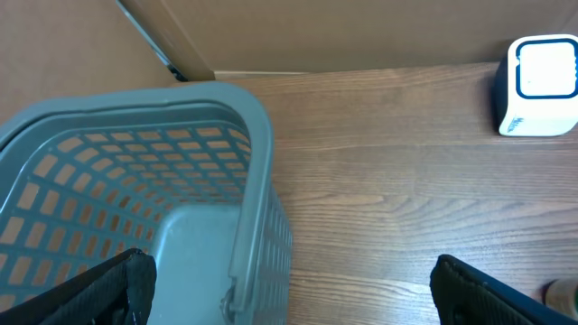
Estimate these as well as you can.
How far away from the fingertips is the grey basket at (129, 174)? Tell me briefly.

374 millimeters, roughly.

